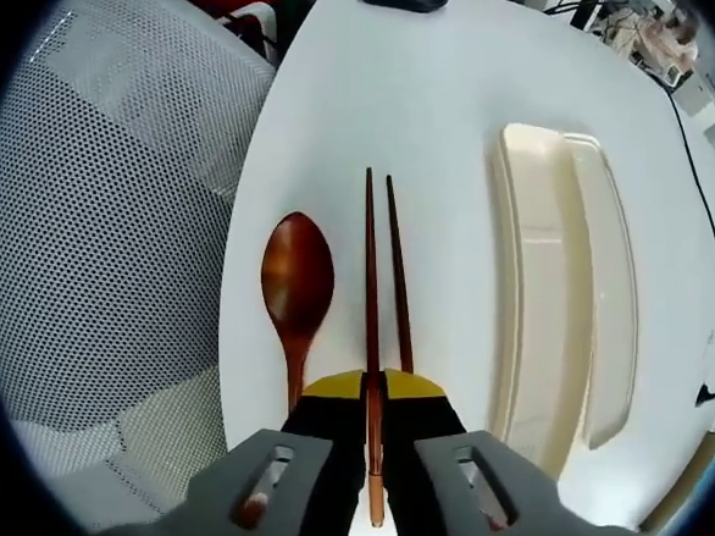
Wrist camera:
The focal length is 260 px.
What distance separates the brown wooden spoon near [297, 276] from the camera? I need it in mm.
126 mm

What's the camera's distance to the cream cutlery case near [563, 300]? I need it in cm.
11.3 cm

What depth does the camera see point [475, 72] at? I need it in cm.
14.0 cm

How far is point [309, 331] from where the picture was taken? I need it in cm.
12.9 cm

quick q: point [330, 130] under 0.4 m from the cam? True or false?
true

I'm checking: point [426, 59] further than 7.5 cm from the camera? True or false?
true

